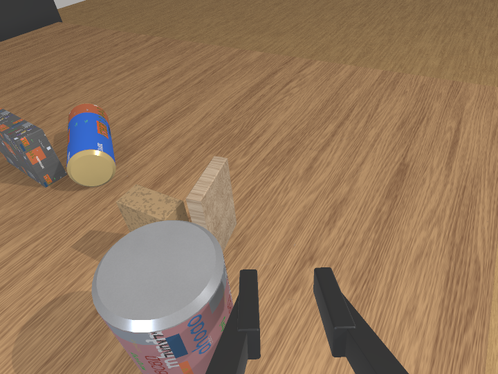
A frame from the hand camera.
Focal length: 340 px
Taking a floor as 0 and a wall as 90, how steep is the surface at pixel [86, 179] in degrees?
90°.
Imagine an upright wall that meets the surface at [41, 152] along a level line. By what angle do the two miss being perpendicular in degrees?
90°.
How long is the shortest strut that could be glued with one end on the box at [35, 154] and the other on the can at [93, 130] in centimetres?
1.3 cm.
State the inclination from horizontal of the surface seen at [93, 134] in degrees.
25°.
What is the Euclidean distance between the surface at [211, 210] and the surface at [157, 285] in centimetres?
11.0 cm.
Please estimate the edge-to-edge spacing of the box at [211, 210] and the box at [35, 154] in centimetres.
23.3 cm.
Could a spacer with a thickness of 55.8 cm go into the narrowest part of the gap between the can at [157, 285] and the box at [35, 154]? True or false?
False.
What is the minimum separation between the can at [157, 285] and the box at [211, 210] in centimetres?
3.8 cm.
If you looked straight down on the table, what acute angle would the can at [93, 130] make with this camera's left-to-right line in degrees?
68°.
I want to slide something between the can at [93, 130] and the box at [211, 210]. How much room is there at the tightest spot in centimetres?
15.6 cm.
